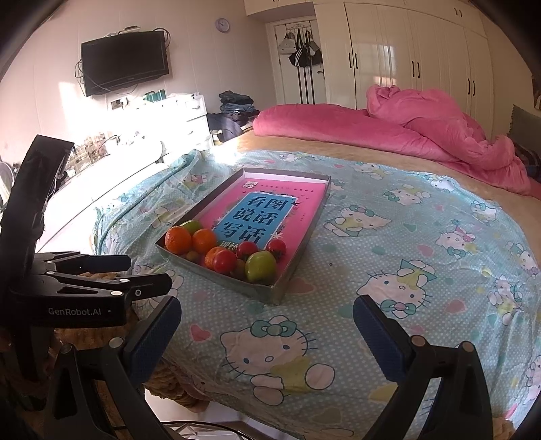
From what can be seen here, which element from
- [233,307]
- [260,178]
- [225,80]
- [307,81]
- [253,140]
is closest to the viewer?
[233,307]

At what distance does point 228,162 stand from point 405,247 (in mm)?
545

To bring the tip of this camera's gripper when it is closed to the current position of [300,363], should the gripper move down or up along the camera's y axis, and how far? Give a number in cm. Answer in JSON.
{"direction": "down", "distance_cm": 9.4}

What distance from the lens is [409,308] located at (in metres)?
0.210

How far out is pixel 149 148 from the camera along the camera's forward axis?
1.144 metres

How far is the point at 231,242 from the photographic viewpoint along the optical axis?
13.26 inches

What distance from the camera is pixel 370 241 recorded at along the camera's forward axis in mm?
308

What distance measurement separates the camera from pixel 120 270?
185 mm

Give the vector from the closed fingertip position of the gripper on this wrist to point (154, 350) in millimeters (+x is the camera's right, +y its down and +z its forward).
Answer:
(-51, 13, -58)

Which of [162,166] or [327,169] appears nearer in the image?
[327,169]

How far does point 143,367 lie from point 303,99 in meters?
3.668

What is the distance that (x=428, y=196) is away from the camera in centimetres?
39.3

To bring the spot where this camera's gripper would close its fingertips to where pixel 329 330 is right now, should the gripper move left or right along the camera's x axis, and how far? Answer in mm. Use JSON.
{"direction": "right", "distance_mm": 67}

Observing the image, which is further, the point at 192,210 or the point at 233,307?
the point at 192,210

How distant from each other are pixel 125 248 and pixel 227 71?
2.539m

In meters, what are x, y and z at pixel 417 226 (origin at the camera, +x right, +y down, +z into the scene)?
(0.281, -0.019, 0.319)

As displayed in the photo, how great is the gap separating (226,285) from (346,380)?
192 millimetres

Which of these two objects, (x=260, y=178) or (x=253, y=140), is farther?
(x=253, y=140)

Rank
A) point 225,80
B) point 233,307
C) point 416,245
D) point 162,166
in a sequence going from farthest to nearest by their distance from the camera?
point 225,80
point 162,166
point 416,245
point 233,307

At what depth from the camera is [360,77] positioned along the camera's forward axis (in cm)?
177.3

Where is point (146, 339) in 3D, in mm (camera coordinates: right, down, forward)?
(-50, 42, 67)

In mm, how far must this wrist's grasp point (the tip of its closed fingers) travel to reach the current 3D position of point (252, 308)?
130

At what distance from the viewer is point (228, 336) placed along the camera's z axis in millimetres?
221

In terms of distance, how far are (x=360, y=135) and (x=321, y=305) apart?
2.384ft

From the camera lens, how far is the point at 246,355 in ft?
0.669

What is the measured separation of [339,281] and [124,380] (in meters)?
0.261

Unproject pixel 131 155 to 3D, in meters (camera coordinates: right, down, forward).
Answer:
(-0.891, -0.530, 1.065)
